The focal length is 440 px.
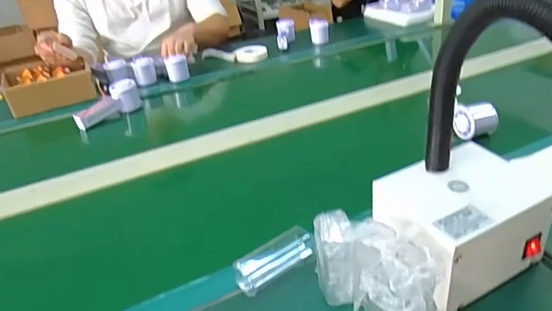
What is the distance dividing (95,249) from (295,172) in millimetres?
370

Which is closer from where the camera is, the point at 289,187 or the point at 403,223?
the point at 403,223

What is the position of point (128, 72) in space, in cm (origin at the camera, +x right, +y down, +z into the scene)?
(-37.5, -21.3, 115.6)

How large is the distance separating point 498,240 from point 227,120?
1386 millimetres

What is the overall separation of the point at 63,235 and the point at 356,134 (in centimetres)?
52.5

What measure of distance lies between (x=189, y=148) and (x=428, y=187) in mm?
522

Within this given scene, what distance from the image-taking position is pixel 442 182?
1.627ft

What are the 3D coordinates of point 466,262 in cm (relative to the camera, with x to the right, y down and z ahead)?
(18.8, 10.6, 42.9)

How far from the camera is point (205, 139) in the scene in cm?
89.0

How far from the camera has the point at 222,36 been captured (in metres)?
1.36

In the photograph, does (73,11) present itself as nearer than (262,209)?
No

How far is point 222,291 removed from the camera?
53.5 centimetres

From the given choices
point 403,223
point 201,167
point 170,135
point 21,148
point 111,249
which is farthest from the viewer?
point 170,135

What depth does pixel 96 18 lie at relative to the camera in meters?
1.43

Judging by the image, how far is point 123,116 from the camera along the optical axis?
1.06 m

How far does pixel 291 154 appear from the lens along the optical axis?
86.1 centimetres

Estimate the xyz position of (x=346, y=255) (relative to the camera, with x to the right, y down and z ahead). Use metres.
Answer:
(0.075, 0.106, 0.470)

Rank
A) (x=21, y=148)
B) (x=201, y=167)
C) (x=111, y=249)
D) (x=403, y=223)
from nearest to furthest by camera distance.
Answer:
(x=403, y=223) → (x=111, y=249) → (x=201, y=167) → (x=21, y=148)

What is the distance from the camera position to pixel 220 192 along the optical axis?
83.0cm

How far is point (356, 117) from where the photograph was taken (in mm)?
841

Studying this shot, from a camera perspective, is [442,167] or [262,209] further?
[262,209]

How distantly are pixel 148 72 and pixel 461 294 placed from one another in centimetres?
93.1

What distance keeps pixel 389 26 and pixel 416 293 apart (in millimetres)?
1265
